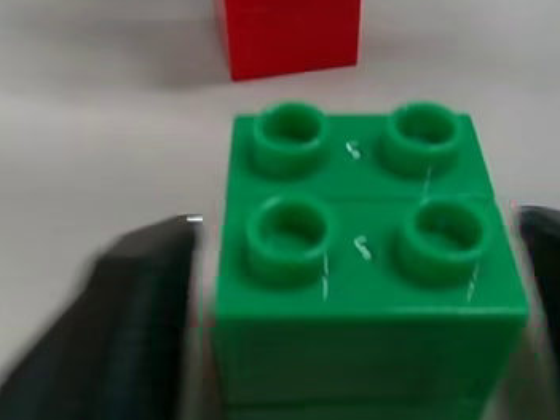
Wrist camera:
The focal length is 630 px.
Need depth of point (126, 75) from the camera. Give it in inches. Round it. Digits only.
6
How far away from the viewer does point (471, 283) sit? Give it in inches. Round it. Digits only.
3
How far back from the lens is point (243, 323)? Give it in inches. Round it. Digits only.
3
